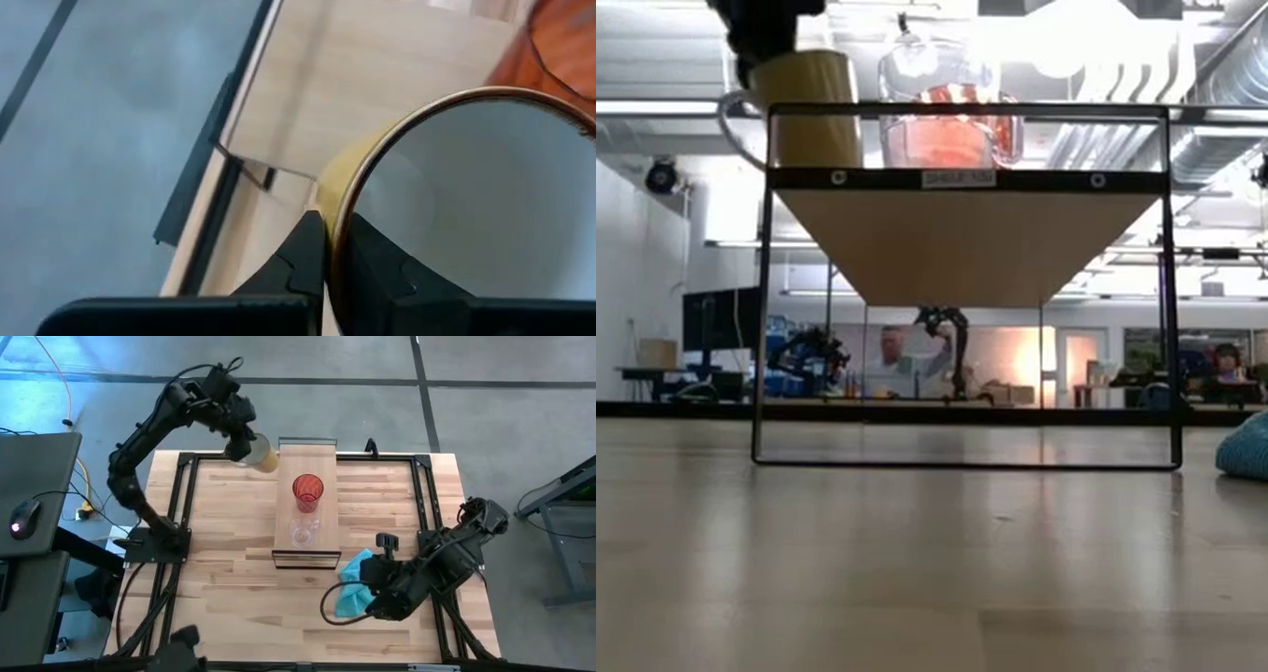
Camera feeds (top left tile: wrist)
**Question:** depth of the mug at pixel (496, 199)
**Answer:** 0.4 feet

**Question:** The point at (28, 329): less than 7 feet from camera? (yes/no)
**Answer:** Yes

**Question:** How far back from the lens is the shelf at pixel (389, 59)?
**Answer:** 1.1 feet

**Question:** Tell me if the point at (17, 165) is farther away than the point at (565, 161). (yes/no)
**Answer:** Yes

